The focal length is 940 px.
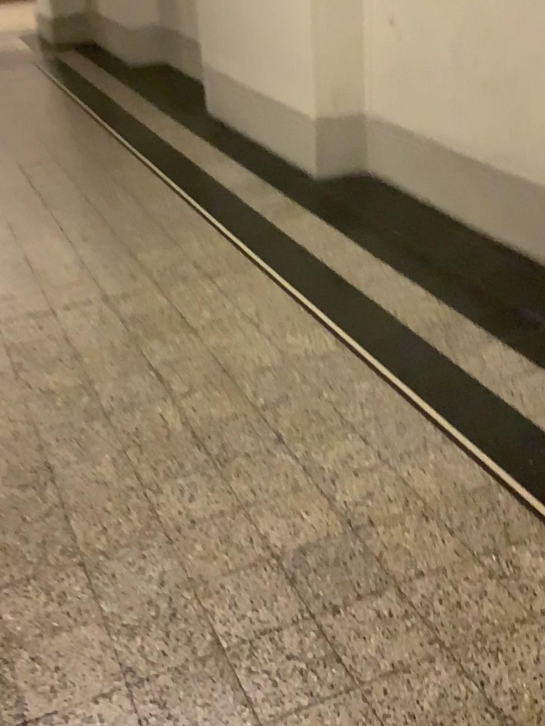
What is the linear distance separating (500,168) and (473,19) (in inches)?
22.4

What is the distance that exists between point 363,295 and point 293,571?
138cm

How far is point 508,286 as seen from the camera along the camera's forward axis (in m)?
3.23

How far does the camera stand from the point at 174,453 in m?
2.51

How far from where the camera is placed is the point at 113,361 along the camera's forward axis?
9.73 feet

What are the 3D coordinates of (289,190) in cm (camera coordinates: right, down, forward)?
(8, -79, 425)

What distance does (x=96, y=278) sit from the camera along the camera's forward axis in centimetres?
354

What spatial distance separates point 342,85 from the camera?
14.3 feet

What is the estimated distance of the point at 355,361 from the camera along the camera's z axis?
9.39 ft

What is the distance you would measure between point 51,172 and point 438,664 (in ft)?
11.6

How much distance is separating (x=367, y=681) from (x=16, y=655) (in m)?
0.70

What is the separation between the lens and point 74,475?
2.46 meters

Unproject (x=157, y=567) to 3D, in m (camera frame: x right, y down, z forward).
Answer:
(-0.26, 0.46, 2.14)

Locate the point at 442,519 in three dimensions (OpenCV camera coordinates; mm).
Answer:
(395, 361, 2212)

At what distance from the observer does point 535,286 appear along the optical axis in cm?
321

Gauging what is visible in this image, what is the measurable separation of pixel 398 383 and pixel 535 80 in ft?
4.14

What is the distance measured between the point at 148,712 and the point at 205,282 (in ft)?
6.22

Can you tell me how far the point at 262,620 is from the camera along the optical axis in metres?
1.98
